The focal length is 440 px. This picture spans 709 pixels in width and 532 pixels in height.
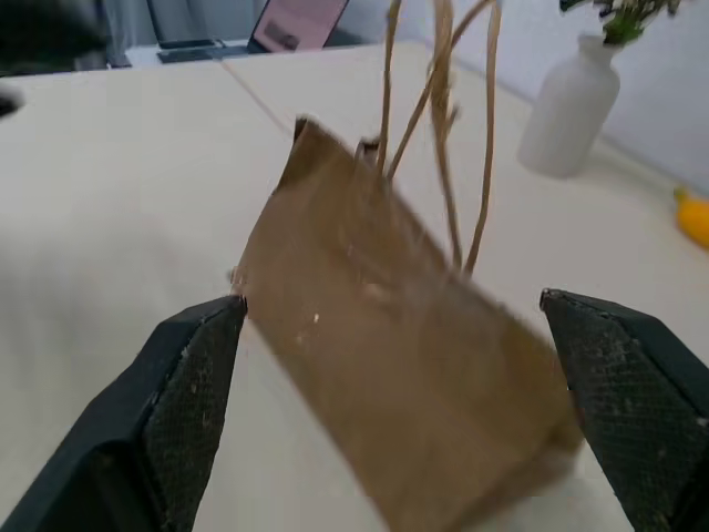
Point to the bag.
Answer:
(411, 388)

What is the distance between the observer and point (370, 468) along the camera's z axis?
0.759ft

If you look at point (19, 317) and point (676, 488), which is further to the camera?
point (19, 317)

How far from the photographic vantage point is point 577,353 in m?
0.089

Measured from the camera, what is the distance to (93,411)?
0.061m

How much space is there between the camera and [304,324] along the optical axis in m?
0.262

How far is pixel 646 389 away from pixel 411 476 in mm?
170

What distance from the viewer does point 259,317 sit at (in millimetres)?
284

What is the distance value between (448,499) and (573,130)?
43.8 centimetres

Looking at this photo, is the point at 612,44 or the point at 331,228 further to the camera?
the point at 612,44

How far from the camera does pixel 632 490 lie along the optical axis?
7.1cm

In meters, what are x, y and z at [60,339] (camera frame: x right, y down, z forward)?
(-0.190, 0.049, 0.284)

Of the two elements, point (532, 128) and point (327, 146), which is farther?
point (532, 128)

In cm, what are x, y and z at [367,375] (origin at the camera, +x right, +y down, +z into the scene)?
(1.0, 5.9, 23.4)

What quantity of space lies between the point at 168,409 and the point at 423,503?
0.601ft

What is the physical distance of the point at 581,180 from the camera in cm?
52.5

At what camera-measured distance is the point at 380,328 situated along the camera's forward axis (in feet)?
0.764

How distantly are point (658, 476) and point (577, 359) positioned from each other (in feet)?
0.087
